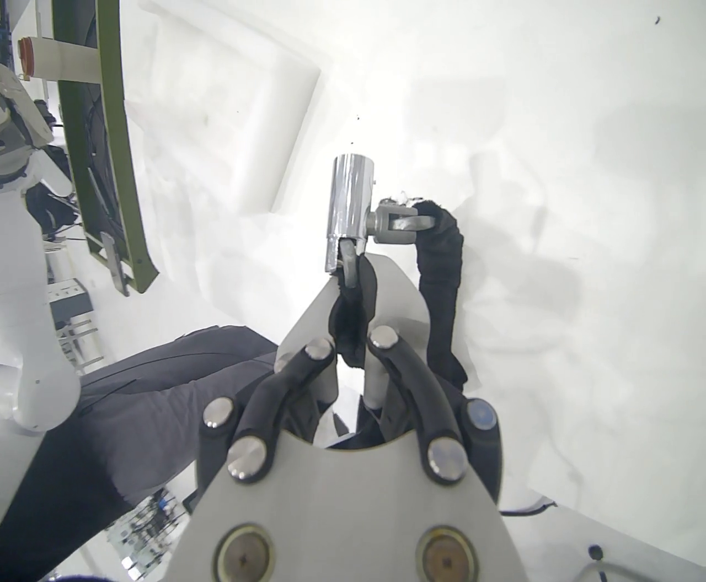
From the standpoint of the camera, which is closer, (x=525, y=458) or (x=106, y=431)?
(x=525, y=458)

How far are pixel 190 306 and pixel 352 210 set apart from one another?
8.099 ft

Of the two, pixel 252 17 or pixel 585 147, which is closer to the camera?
pixel 585 147

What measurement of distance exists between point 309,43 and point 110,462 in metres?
0.935

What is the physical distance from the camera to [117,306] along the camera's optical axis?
324.2 centimetres

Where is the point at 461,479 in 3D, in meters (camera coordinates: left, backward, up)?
(-0.022, -0.052, -0.040)

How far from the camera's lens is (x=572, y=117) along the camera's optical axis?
0.514 ft

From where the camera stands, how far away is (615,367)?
18.5cm

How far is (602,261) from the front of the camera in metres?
0.172

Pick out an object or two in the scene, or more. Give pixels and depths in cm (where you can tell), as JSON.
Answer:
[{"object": "black sleeved cable", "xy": [441, 275]}, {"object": "chrome cylinder", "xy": [350, 210], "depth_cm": 11.5}]

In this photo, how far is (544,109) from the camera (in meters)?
0.163

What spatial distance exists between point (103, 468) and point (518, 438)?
2.893 ft

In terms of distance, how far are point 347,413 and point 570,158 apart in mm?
1074

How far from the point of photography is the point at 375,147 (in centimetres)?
22.9

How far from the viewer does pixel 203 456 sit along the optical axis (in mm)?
62

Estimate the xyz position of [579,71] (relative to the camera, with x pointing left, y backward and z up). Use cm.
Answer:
(-13.9, -14.7, 12.8)

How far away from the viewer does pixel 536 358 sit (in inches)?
8.39

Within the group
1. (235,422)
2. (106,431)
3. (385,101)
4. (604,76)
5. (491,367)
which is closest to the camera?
(235,422)
